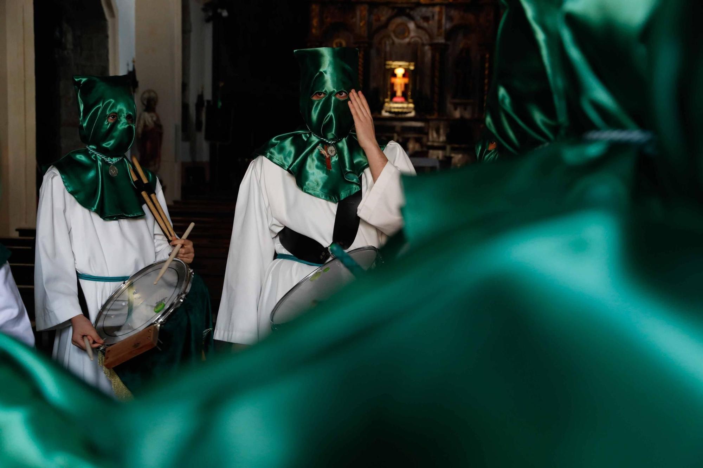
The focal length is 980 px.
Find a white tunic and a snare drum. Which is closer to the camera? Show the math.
White tunic: at (87, 256), depth ≈ 365.3 cm
Snare drum: at (155, 324), depth ≈ 318.8 cm
Depths: 318.8 < 365.3
Answer: snare drum
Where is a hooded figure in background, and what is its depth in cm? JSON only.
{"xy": [90, 225], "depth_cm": 369.5}
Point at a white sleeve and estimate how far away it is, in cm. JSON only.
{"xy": [246, 261], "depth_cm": 334.8}
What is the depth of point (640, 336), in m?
1.62
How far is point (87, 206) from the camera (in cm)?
367.1
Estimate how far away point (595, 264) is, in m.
1.62
